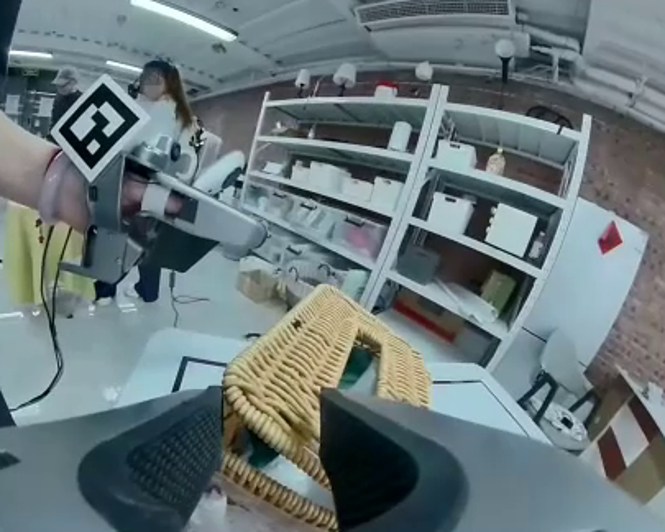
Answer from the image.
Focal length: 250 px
How far off is pixel (x=454, y=296) from whoever took this picture?
Approximately 175 centimetres.
For this photo, is pixel (x=196, y=293) or pixel (x=268, y=212) closer to the camera?
That's pixel (x=196, y=293).
the camera and pixel (x=299, y=142) less than 400 centimetres apart?
Yes
Report the depth value at pixel (x=399, y=210).
Looks like 180 centimetres.
